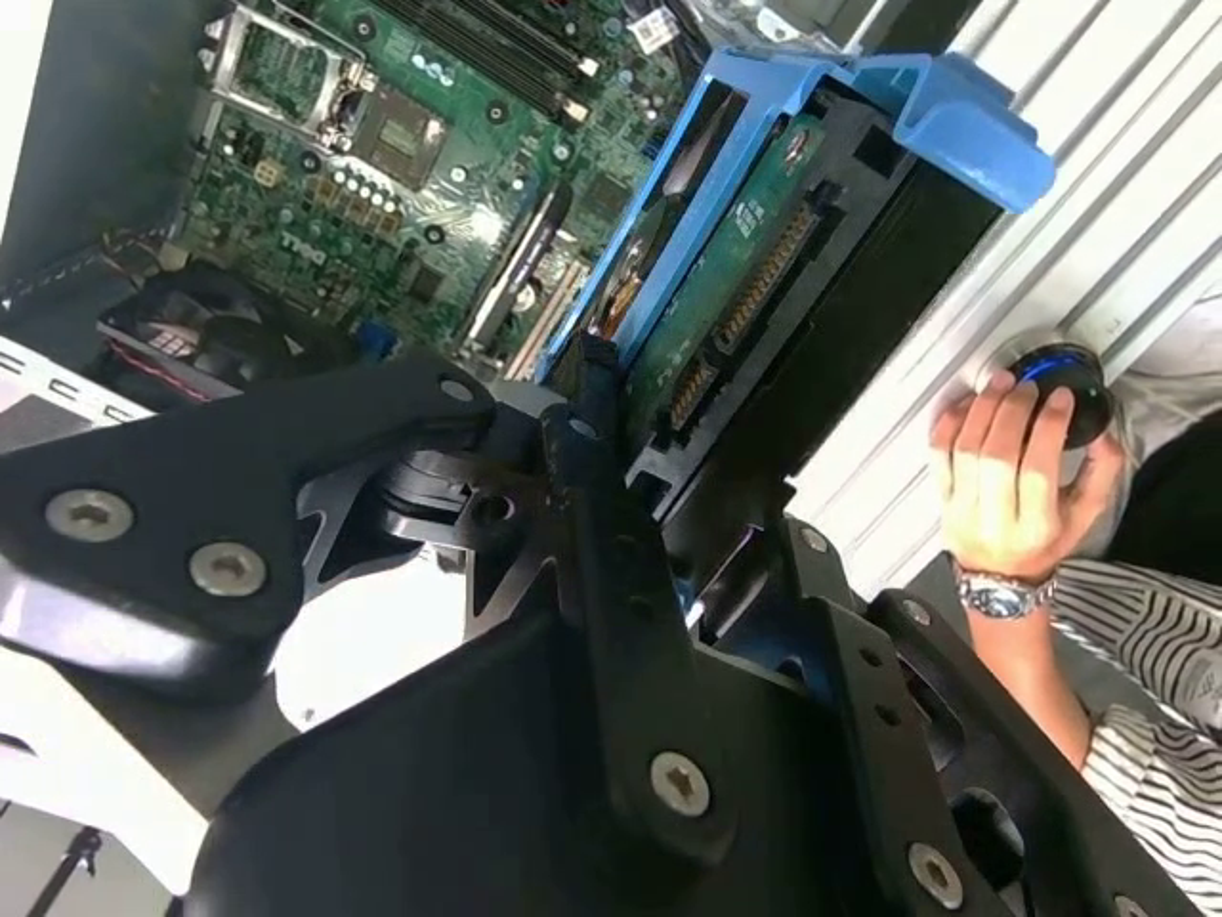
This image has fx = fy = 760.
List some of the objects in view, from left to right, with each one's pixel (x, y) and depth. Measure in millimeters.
green computer motherboard: [449, 178], 412 mm
silver wristwatch: [993, 597], 531 mm

